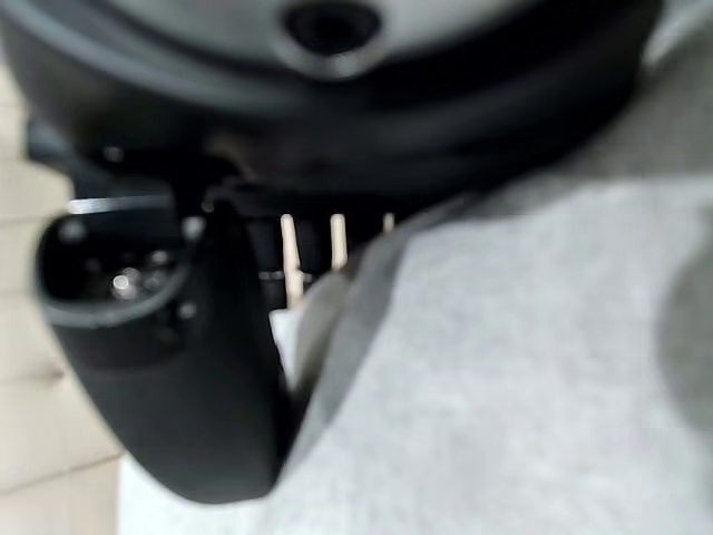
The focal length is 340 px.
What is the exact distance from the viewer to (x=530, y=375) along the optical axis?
2.40 inches

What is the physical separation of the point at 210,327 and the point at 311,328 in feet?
0.139

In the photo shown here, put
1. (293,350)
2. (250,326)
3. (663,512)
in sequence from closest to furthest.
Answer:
(663,512) < (250,326) < (293,350)

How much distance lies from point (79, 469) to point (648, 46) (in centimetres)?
84.7

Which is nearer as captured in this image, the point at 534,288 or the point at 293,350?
the point at 534,288

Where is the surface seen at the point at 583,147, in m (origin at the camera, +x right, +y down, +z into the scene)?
(0.042, -0.024, 0.061)

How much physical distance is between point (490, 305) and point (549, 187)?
0.025 m

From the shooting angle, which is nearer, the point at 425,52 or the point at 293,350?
the point at 425,52

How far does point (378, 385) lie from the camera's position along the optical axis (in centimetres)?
7.7

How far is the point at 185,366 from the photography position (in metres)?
0.062

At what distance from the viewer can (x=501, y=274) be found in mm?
66

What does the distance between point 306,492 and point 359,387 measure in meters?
0.029

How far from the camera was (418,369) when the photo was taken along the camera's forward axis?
7.3cm

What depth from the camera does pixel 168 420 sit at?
0.069 m

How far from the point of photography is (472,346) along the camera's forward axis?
67 millimetres

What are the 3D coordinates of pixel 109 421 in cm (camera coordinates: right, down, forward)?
(-4.9, 2.9, 6.7)

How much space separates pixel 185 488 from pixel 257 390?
1.44 inches

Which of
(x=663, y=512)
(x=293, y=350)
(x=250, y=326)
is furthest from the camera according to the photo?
(x=293, y=350)

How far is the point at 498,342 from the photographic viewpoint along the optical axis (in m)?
0.064

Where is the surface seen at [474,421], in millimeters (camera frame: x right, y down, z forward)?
(23, 28, 65)

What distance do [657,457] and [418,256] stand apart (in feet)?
0.172

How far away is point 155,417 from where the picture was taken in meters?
0.068

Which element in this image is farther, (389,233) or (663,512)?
(389,233)
